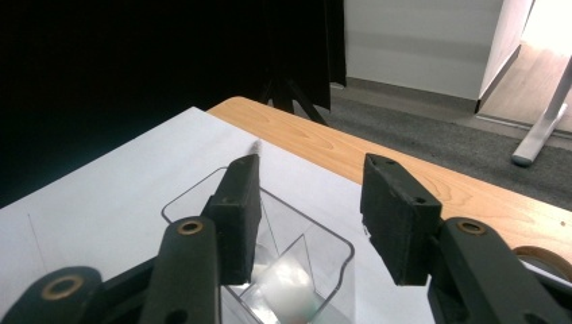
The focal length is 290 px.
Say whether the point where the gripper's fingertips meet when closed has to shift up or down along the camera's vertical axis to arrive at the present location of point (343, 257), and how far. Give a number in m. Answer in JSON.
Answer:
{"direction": "down", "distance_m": 0.048}

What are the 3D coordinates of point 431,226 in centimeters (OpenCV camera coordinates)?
(3.7, 1.6, 7.3)

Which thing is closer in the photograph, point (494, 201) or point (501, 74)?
point (494, 201)

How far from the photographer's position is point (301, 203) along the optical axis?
0.33 metres

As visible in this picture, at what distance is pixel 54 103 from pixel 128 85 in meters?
0.23

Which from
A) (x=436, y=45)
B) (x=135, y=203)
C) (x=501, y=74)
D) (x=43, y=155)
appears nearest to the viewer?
(x=135, y=203)

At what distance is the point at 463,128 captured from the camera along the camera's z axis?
131.6 cm

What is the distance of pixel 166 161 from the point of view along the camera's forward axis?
0.44 m

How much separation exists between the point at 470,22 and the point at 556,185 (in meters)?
0.71

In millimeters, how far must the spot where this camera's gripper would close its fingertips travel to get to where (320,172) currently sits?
251

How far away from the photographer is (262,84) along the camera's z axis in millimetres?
1515

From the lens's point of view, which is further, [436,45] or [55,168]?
[436,45]

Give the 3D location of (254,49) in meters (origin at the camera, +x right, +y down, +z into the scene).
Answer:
(-0.146, -0.542, 1.398)

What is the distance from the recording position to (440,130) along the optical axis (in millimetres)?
1342

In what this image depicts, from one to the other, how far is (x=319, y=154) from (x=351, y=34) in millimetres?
1468

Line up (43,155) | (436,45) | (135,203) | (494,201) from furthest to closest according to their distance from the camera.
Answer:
(436,45) → (43,155) → (135,203) → (494,201)

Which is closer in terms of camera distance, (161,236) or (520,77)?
(161,236)

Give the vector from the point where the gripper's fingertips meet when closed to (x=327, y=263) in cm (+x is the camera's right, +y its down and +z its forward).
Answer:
(1.9, 5.9, 8.3)

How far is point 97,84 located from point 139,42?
207 millimetres

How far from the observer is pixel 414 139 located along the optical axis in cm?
132.4

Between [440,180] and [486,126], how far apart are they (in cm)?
120.6

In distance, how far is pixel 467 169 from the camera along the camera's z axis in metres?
1.12

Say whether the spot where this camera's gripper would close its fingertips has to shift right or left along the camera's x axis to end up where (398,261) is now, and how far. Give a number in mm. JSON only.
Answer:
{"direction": "right", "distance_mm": 22}

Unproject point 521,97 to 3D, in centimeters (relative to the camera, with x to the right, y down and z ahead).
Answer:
(113.0, -30.9, 138.6)

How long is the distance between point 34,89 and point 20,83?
0.03 meters

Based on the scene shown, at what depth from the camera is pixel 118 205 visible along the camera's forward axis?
1.236ft

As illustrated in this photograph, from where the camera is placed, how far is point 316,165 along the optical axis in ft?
1.22
